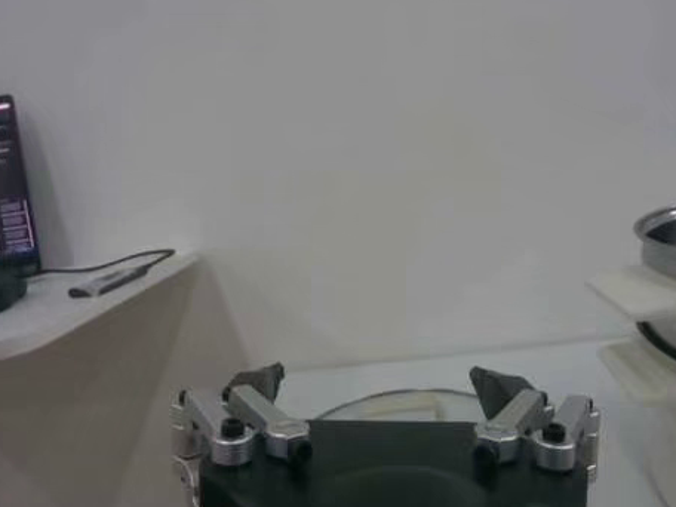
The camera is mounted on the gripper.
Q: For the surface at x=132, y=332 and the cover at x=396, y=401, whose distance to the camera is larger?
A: The surface at x=132, y=332.
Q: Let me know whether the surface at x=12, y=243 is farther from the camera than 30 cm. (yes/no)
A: Yes.
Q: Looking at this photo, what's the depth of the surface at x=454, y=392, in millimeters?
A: Approx. 588 mm.
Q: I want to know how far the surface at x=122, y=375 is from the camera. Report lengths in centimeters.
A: Approx. 78.7 cm.
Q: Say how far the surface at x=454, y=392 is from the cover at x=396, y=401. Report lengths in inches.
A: Approx. 2.8 in.
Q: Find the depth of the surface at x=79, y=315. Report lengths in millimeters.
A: Approx. 469 mm.
